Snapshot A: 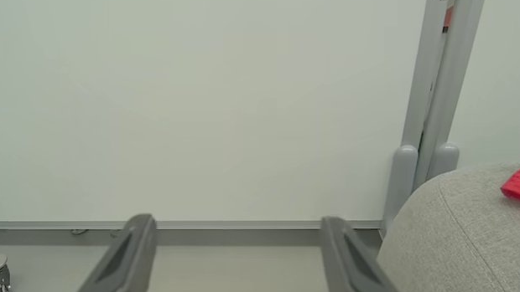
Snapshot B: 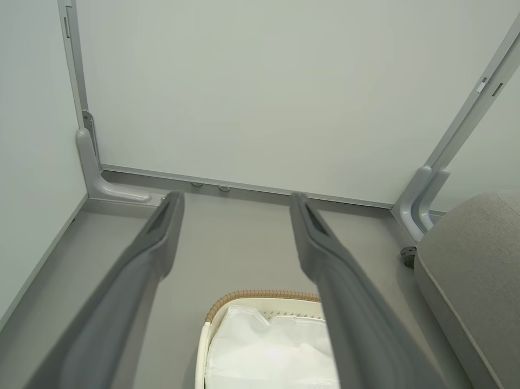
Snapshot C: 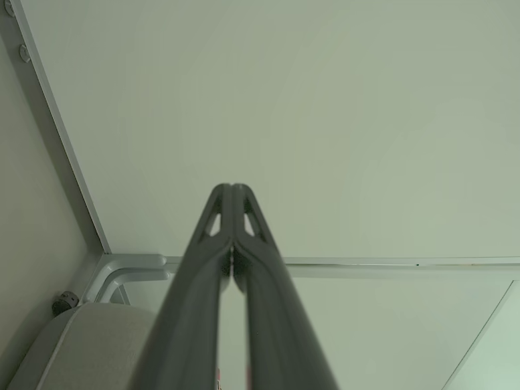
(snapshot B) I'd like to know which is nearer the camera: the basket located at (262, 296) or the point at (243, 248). The basket located at (262, 296)
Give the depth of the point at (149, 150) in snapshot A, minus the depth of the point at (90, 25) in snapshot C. 0.18 metres
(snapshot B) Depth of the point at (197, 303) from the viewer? 0.56 metres
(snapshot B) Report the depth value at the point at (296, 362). 0.48 metres
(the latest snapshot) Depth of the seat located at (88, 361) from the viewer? 0.60 metres
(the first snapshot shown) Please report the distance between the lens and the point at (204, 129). 0.72 metres
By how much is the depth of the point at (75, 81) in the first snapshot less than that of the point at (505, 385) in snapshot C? 0.67 metres
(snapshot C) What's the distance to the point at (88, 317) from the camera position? 0.67 metres
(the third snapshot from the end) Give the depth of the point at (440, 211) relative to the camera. 0.42 metres
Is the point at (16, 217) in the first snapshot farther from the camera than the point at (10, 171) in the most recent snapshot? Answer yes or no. Yes
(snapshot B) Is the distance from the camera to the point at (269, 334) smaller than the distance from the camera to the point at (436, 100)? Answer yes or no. Yes
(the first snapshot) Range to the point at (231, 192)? 0.77 metres
